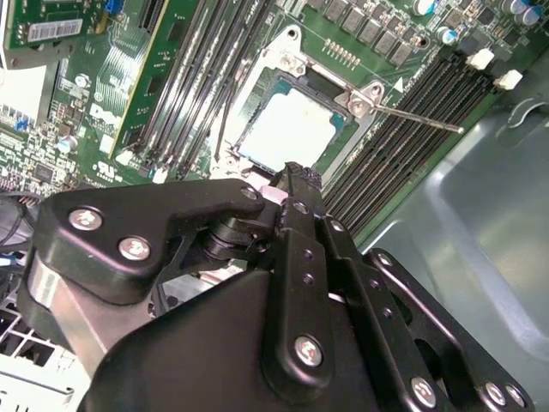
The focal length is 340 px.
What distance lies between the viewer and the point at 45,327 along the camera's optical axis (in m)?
0.074

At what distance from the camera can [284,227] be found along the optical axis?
10.5 centimetres

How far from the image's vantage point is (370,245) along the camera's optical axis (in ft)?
0.802

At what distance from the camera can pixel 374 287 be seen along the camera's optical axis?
9.5 centimetres

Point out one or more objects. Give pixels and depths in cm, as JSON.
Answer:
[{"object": "cpu", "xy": [288, 129], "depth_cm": 19.9}]

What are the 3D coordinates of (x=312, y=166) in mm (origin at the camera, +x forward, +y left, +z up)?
(216, -25, 24)

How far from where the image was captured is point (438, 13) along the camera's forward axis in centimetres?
17.1

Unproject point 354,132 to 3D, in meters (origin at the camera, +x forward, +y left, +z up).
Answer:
(0.205, -0.049, 0.043)

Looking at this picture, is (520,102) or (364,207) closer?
(520,102)

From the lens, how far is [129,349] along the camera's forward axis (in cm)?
5.4

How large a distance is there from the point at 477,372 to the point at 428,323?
0.060 ft

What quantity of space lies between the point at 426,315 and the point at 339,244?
1.34 inches

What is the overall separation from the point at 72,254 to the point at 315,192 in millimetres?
102

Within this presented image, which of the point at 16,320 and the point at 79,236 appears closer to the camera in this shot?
the point at 79,236

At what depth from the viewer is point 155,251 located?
71mm

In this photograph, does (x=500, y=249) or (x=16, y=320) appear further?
(x=16, y=320)

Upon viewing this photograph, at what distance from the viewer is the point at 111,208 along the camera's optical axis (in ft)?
0.244

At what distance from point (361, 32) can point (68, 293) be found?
175 mm
